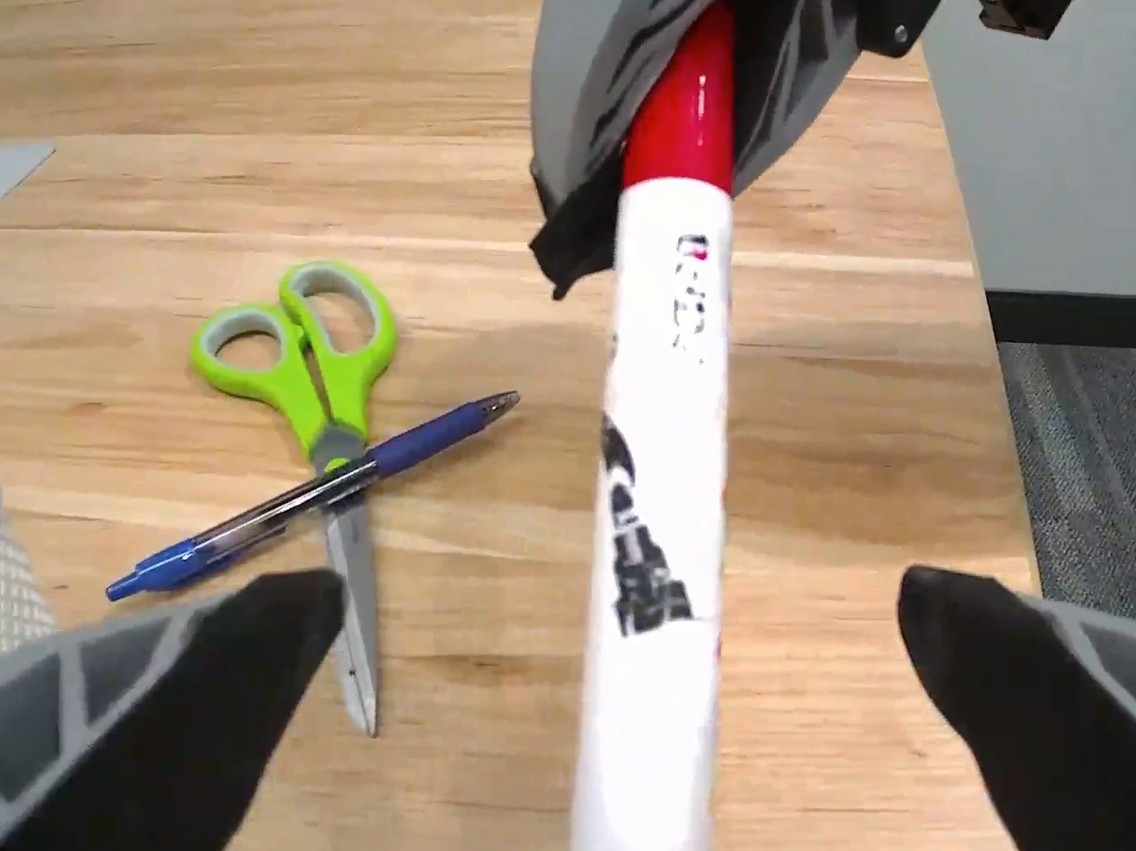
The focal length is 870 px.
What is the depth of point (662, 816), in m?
0.098
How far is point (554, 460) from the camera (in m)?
0.299
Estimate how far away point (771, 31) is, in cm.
13.8
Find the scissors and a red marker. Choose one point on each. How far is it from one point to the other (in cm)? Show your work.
Scissors: at (319, 385), depth ≈ 32.4 cm
Red marker: at (655, 595), depth ≈ 10.6 cm
Gap across the image ≈ 12.1 cm
Depth gap = 32.4 − 10.6 = 21.8 cm
Distance = √(gap across the image² + depth gap²) = √(12.1² + 21.8²) = 24.9 cm
